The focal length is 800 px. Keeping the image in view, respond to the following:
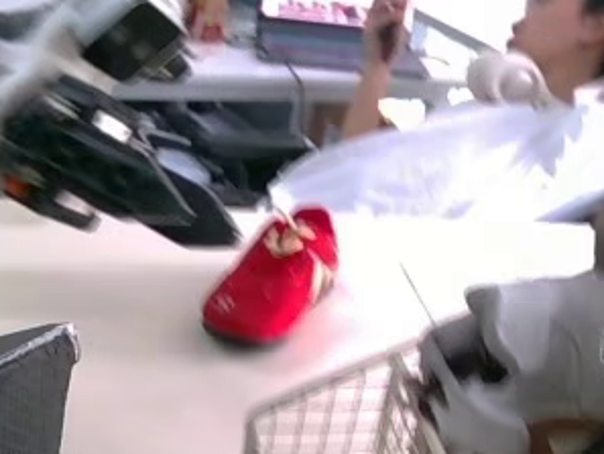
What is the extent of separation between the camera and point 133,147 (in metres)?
0.358

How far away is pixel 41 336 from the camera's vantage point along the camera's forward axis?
91 millimetres

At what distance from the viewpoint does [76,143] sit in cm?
35.1

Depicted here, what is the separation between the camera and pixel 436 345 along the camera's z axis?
30.6 centimetres

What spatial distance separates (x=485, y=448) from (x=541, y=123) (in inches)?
32.99

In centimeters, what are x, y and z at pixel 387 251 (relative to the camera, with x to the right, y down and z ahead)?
(7.8, 2.3, 76.0)

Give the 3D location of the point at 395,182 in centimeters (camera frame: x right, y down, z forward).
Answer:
(12.2, -5.9, 108.9)

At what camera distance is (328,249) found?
25.24 inches

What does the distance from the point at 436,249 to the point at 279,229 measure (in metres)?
0.206

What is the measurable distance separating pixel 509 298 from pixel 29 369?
20.7 cm

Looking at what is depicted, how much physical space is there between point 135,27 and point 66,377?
0.322 meters

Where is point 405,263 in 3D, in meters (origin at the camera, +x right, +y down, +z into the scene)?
(0.094, 0.034, 0.743)

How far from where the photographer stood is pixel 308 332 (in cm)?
61.6

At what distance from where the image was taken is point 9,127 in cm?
35.6

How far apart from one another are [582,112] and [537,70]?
21.4 cm

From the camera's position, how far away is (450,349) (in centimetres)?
30.4

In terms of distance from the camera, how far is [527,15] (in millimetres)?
1255

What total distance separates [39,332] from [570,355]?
0.670ft
